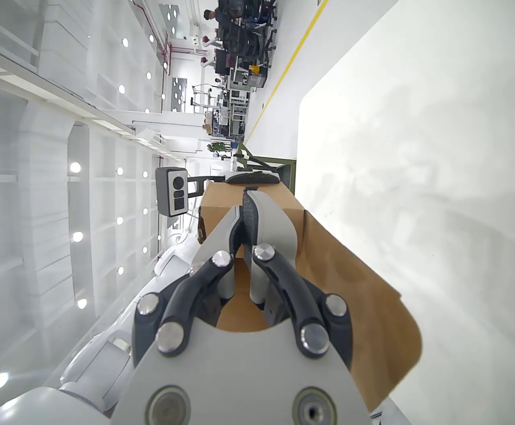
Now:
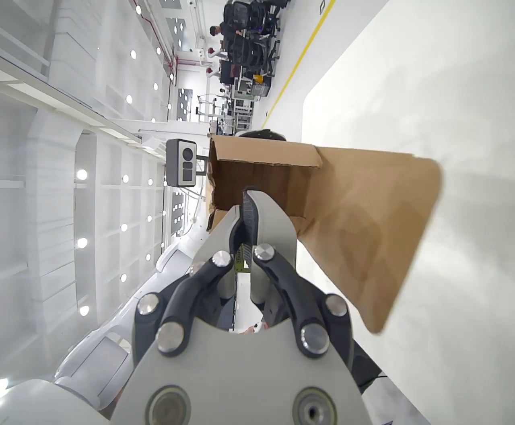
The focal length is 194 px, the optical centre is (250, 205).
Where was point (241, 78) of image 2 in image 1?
[237, 68]
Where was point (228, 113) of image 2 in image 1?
[224, 104]
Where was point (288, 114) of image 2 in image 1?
[285, 106]
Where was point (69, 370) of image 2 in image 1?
[75, 376]
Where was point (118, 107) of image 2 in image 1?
[110, 97]
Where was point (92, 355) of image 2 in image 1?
[97, 361]
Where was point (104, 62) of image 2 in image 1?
[96, 50]
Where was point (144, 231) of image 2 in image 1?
[140, 224]
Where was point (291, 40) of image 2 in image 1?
[288, 31]
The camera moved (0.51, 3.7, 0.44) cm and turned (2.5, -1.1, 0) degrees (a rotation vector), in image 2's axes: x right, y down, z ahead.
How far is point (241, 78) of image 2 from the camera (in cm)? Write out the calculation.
Same point in image 1: (237, 68)
Lens distortion: small
With the camera's turn undone = (237, 68) rotated by (-2.5, 1.1, 0) degrees = (241, 80)
Parallax in y = 80 - 78 = 2 px, too small to triangulate
Estimated depth ≈ 372.9 cm
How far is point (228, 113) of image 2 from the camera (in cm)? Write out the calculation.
Same point in image 1: (224, 104)
Lens distortion: small
With the camera's turn undone = (224, 104) rotated by (-2.5, 1.1, 0) degrees = (228, 115)
Parallax in y = 115 - 113 = 2 px, too small to triangulate
Estimated depth ≈ 511.2 cm
